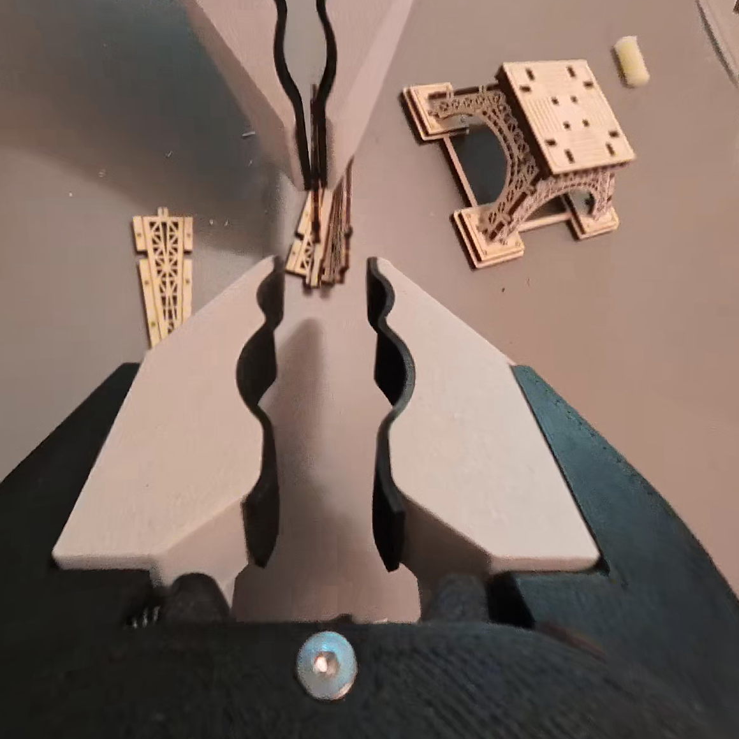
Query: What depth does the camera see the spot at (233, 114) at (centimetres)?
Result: Close to 17.9 centimetres.
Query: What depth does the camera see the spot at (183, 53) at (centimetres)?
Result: Close to 17.5 centimetres.
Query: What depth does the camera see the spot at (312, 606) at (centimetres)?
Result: Close to 16.2 centimetres.
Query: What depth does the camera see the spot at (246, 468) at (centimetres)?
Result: Close to 7.5 centimetres.
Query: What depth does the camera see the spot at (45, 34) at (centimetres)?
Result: Close to 15.6 centimetres.
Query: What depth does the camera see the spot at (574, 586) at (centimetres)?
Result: Close to 6.6 centimetres.
